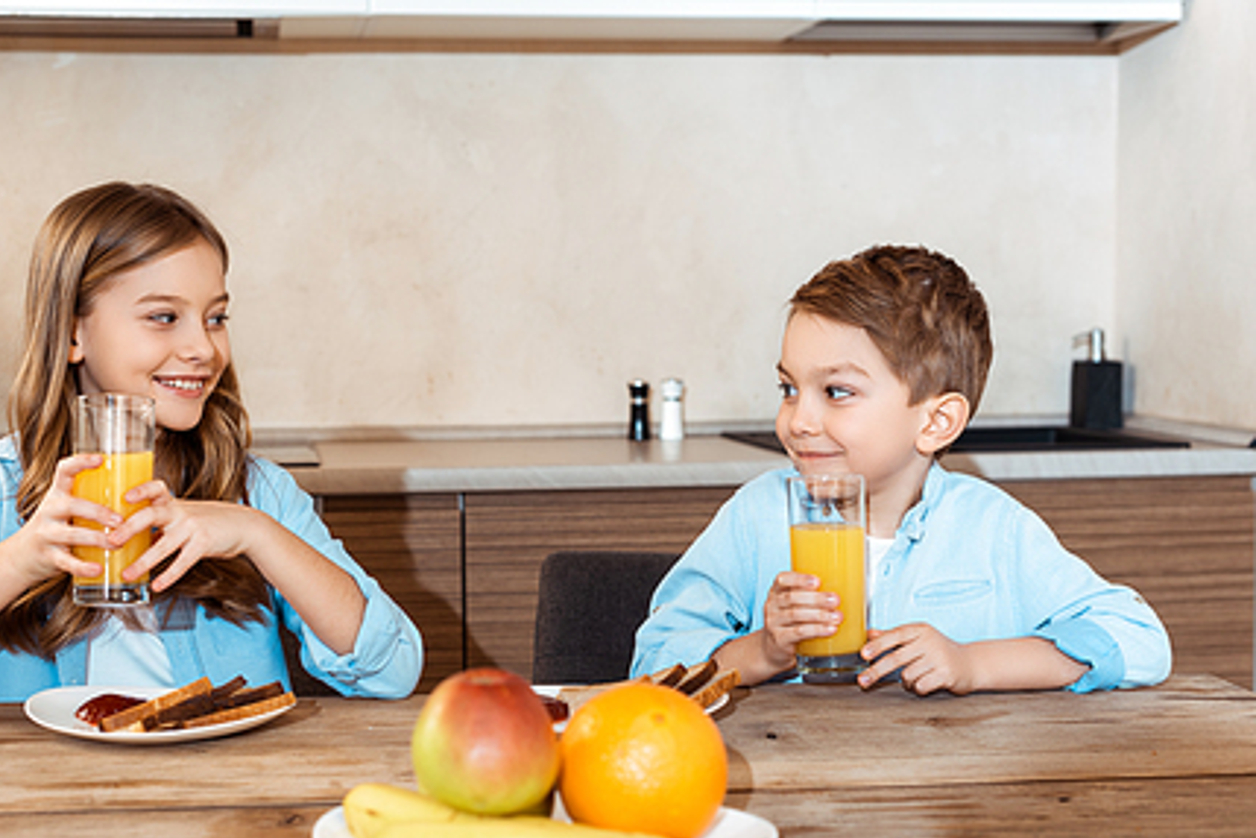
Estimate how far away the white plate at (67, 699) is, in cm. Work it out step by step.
Edge pixels: (22, 704), (286, 713)
Physical size: about 20.1 cm
Size in pixels = sqrt((286 - 22)^2 + (713 - 704)^2) = 264 px
Focal length: about 1420 px
Distance = focal length * physical size / size in pixels = 1420 * 20.1 / 264 = 108.1 cm
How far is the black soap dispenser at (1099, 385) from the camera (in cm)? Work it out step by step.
Edge pixels: (1096, 328), (1095, 429)
Physical size: about 19.9 cm
Size in pixels = sqrt((1096 - 1095)^2 + (429 - 328)^2) = 101 px
Distance = focal length * physical size / size in pixels = 1420 * 19.9 / 101 = 279.8 cm
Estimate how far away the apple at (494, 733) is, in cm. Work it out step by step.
Edge pixels: (410, 743), (558, 743)
Physical size: about 7.5 cm
Size in pixels = 558 - 410 = 148 px
Distance = focal length * physical size / size in pixels = 1420 * 7.5 / 148 = 72.0 cm
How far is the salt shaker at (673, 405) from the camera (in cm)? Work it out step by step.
Edge pixels: (673, 377), (671, 440)
Physical size: about 11.9 cm
Size in pixels = sqrt((673 - 671)^2 + (440 - 377)^2) = 63 px
Distance = focal length * physical size / size in pixels = 1420 * 11.9 / 63 = 268.2 cm
